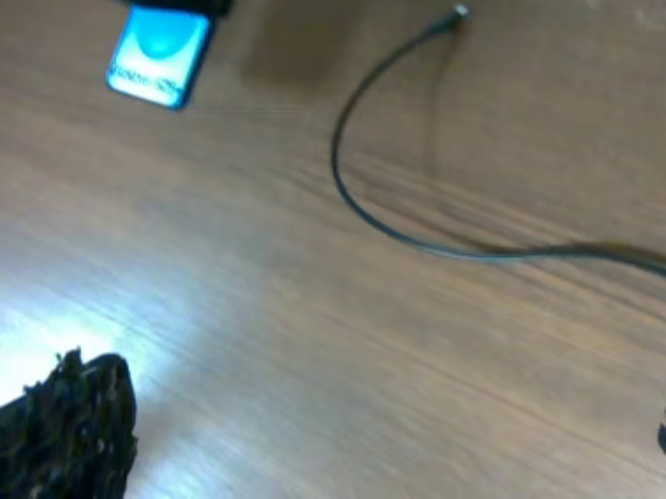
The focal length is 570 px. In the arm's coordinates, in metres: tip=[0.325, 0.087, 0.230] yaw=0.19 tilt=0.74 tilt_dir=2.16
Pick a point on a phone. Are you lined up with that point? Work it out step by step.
Phone: at (166, 34)
Going straight down, the gripper lands at: (555, 343)
Offset right in the image ≈ -0.233 m
Offset up in the image ≈ 0.191 m
Image right, in the arm's axes = (cos(yaw), sin(yaw)) = (cos(0.19), sin(0.19)) = (0.982, 0.189)
Image up, in the arm's axes = (-sin(yaw), cos(yaw)) = (-0.189, 0.982)
Move = offset right × image right + offset up × image up = -0.233 × (0.982, 0.189) + 0.191 × (-0.189, 0.982) = (-0.265, 0.144) m
New position = tip + move = (0.325, 0.087) + (-0.265, 0.144) = (0.060, 0.231) m
Distance to move = √((-0.265)² + 0.144²) = 0.302 m
Lined up (within 0.02 m)? 0.302 ≥ 0.02, so no
